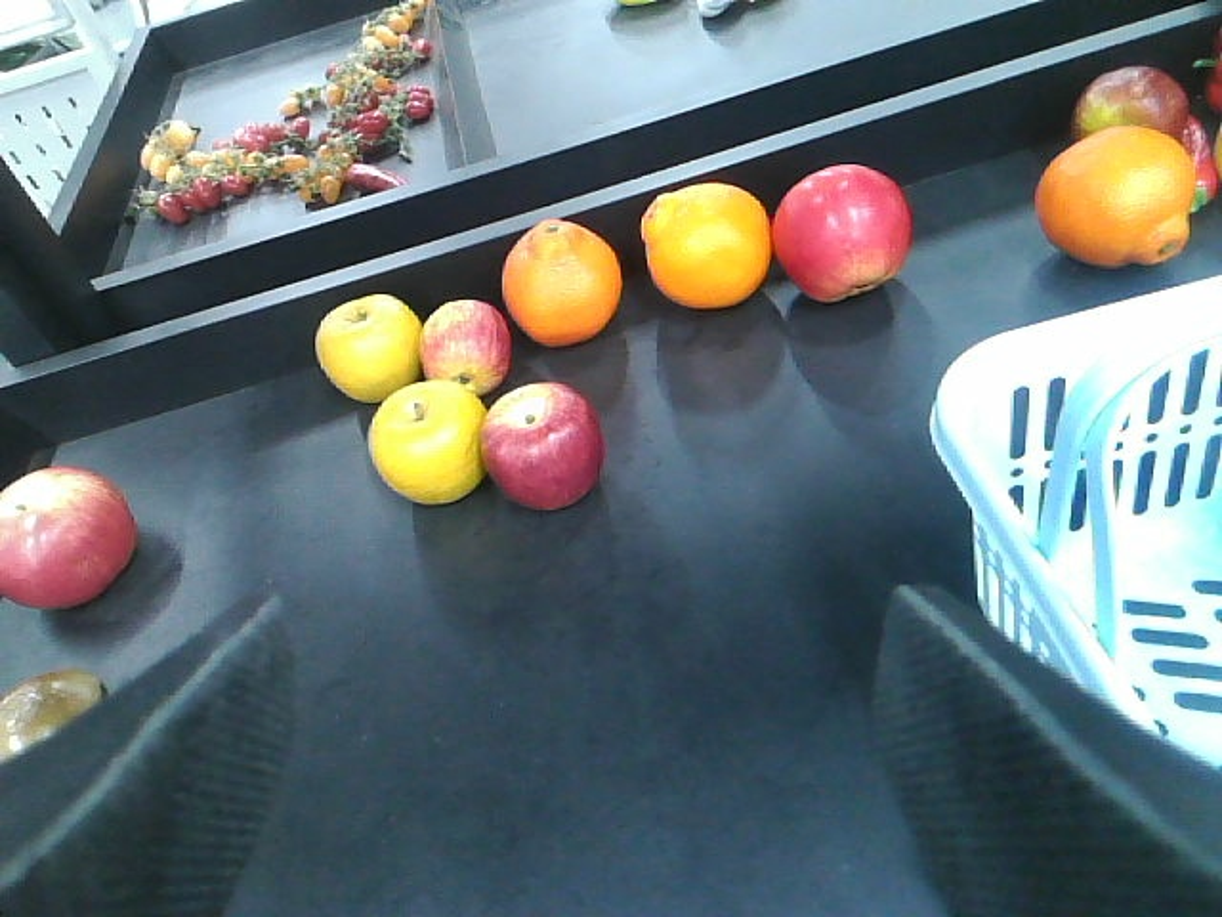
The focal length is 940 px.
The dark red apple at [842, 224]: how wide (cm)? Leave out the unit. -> 9.4
